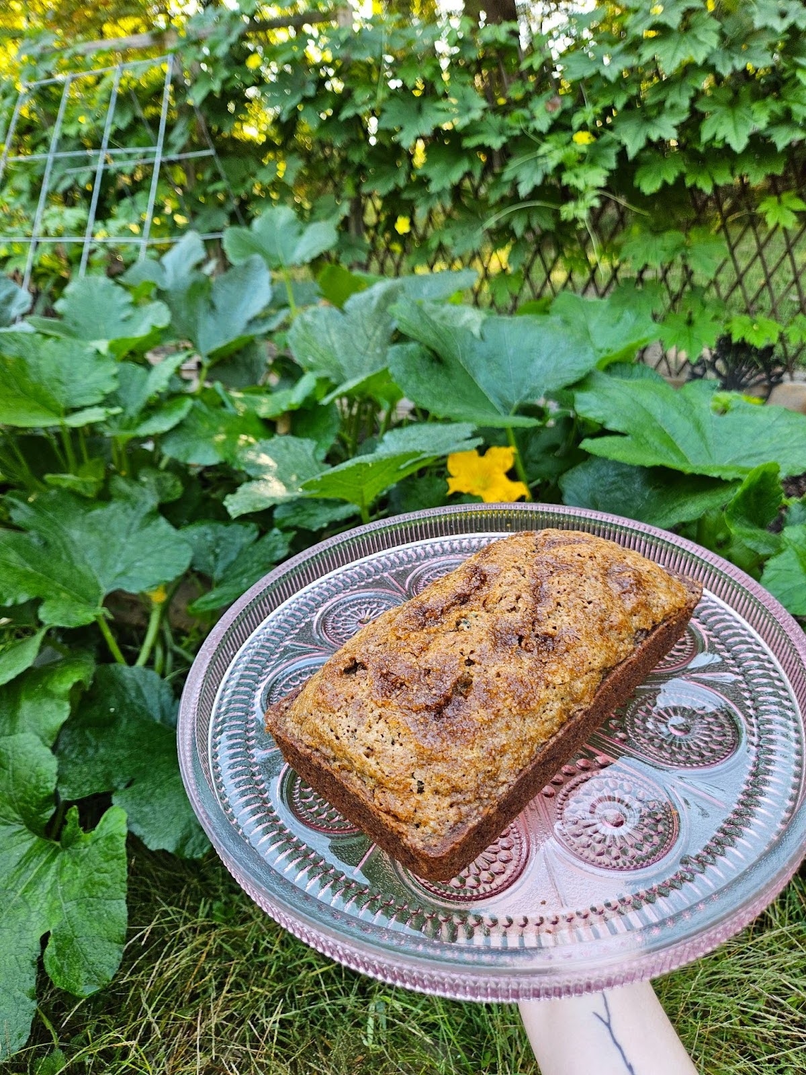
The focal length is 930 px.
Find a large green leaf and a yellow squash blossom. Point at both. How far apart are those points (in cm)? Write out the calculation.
Large green leaf: pixel (490, 358), depth ~ 106.9 cm
Yellow squash blossom: pixel (485, 476), depth ~ 111.1 cm
Offset across the image ~ 13.2 cm
Depth offset = 111.1 - 106.9 = 4.2 cm
Distance = sqrt(offset across the image**2 + depth offset**2) = sqrt(13.2**2 + 4.2**2) = 13.9 cm
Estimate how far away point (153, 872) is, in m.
1.01
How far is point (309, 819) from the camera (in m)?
0.71
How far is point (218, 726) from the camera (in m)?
0.77
